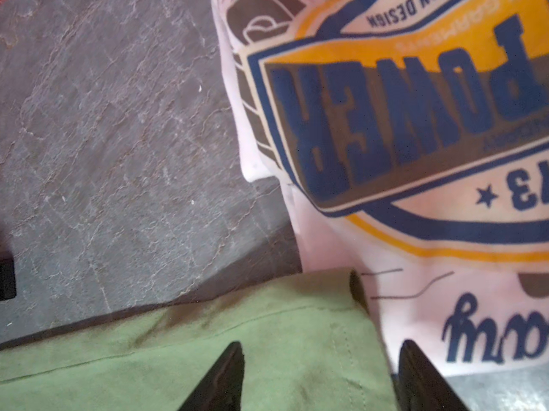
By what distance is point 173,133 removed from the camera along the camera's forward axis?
0.600ft

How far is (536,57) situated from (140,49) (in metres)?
0.206

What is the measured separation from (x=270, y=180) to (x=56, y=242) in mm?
175

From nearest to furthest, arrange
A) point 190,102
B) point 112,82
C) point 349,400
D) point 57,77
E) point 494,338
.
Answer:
point 494,338
point 349,400
point 190,102
point 112,82
point 57,77

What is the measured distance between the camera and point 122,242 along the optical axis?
20.5 centimetres

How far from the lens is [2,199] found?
25.8 cm

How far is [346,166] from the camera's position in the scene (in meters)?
0.094

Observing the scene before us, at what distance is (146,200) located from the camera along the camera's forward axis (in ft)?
0.638

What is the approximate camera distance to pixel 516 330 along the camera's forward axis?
0.270 feet

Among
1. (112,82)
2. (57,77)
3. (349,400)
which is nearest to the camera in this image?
(349,400)

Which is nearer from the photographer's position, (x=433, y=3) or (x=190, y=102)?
(x=433, y=3)

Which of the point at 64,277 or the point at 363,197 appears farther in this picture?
the point at 64,277

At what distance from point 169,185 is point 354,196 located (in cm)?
12.9

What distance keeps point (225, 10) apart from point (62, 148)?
18.3 cm

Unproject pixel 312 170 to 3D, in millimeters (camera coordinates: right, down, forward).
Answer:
(14, -12, 98)

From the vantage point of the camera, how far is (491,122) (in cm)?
8.6

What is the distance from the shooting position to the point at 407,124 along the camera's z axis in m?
0.090

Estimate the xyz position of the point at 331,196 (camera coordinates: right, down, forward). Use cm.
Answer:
(2.1, -0.3, 9.7)

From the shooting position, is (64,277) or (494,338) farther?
(64,277)

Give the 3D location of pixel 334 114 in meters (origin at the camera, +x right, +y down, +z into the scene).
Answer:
(0.021, -0.029, 0.094)

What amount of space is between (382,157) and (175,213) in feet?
0.442

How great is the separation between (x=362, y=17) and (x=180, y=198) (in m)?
0.135

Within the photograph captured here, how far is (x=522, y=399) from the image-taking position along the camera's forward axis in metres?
0.108
